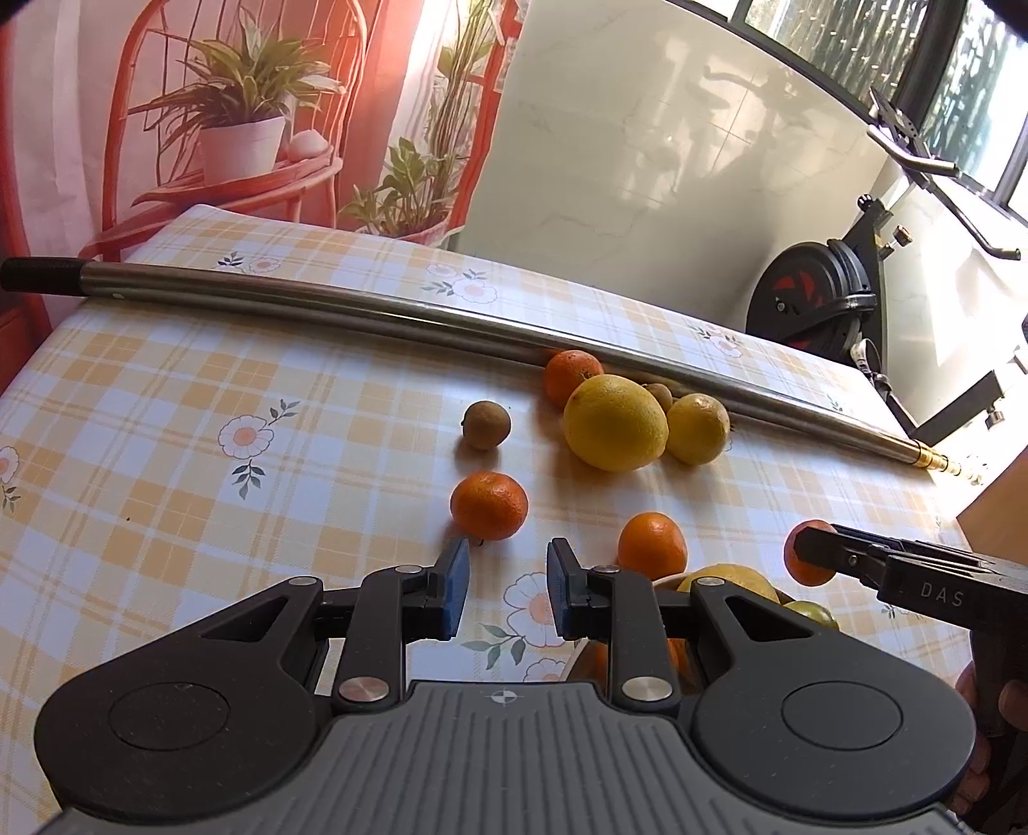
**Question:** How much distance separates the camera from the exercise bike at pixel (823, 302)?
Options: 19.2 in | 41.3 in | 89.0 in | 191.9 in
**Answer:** 41.3 in

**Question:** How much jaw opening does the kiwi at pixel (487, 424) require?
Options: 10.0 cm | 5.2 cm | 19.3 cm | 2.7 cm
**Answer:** 2.7 cm

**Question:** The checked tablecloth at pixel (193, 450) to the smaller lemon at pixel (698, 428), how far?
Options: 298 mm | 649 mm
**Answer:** 298 mm

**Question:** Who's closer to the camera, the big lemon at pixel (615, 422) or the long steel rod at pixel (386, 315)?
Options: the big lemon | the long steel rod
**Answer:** the big lemon

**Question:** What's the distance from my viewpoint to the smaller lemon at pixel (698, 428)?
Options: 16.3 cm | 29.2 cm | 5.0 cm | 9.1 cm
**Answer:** 29.2 cm

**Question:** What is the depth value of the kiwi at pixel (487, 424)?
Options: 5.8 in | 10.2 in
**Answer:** 10.2 in

